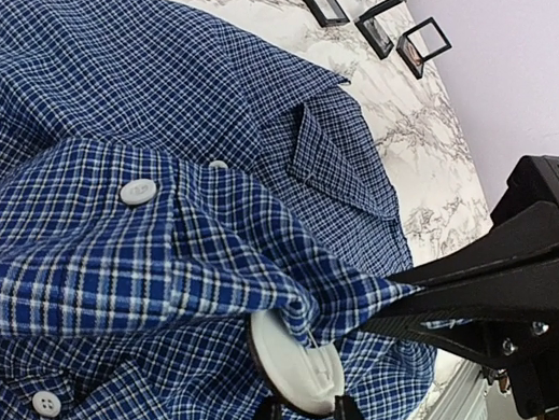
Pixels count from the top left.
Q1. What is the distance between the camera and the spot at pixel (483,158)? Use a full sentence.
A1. The depth of the spot at pixel (483,158) is 70.0 centimeters.

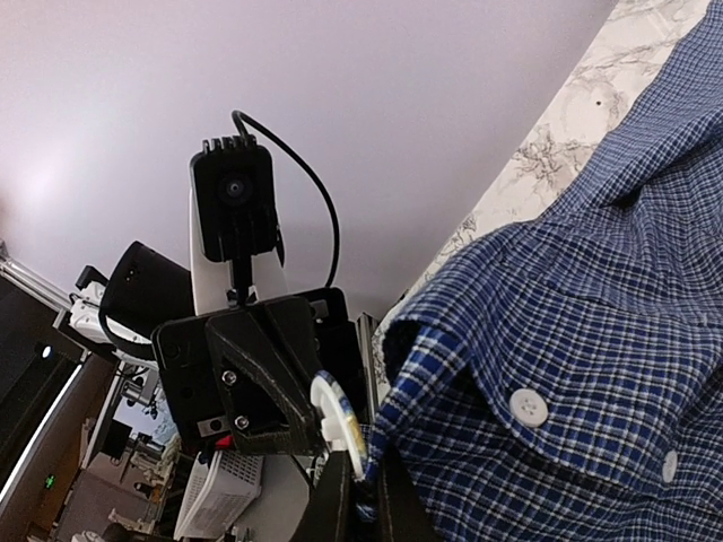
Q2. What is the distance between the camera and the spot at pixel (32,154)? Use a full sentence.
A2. The depth of the spot at pixel (32,154) is 49.9 centimeters.

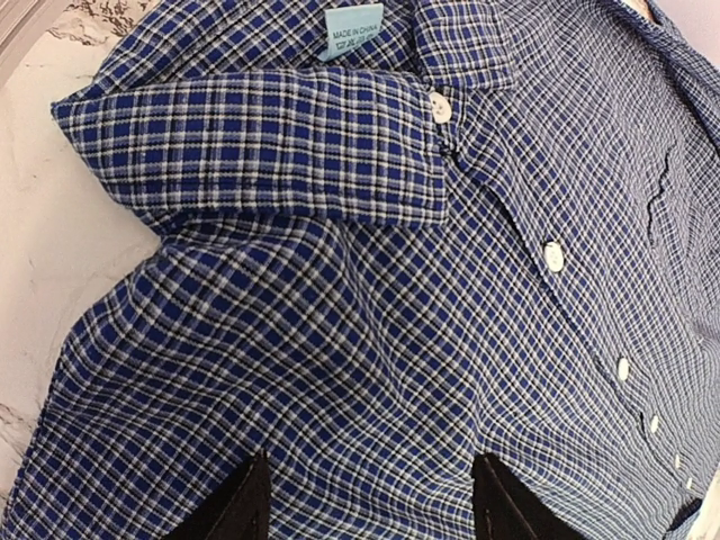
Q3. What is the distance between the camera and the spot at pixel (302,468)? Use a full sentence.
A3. The depth of the spot at pixel (302,468) is 11.4 centimeters.

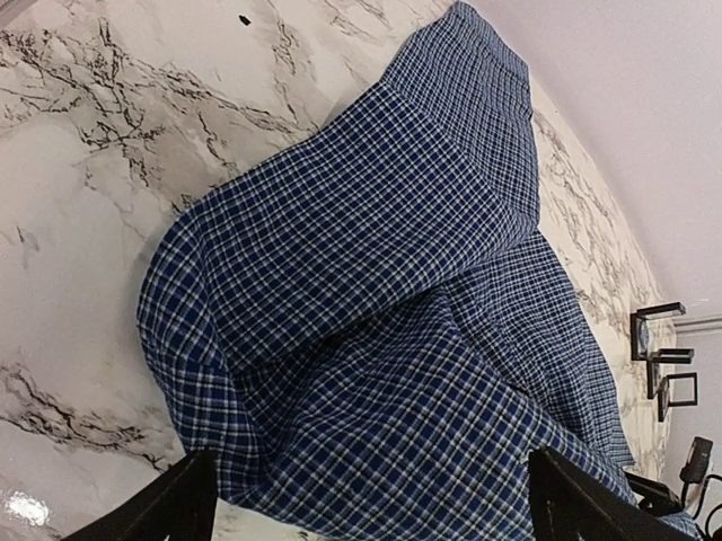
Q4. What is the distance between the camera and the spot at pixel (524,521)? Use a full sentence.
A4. The depth of the spot at pixel (524,521) is 12.5 centimeters.

